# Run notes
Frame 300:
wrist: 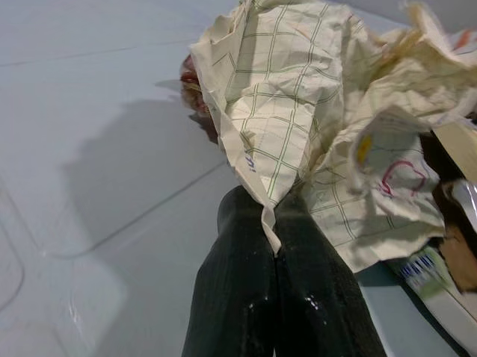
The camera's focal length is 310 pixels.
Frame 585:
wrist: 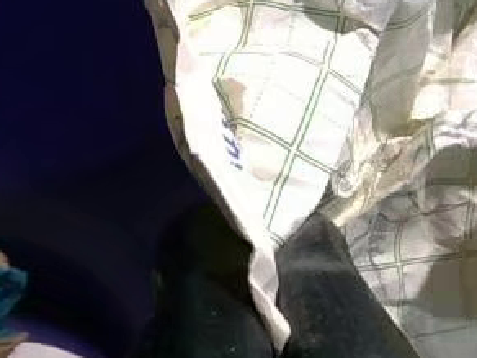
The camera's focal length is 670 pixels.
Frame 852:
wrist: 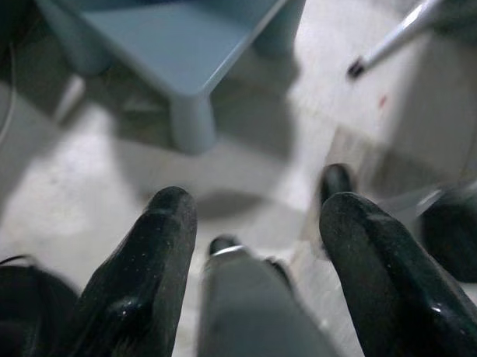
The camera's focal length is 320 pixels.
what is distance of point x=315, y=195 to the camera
~66.0 cm
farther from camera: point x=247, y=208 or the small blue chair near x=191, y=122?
point x=247, y=208
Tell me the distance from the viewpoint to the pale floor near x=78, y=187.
~61.4 cm
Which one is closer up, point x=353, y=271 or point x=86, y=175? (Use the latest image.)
point x=353, y=271
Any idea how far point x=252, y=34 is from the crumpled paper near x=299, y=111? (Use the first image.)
~3.9 cm
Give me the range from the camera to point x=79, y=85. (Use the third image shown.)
~64.0 cm
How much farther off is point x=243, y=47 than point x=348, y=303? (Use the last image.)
~26.2 cm
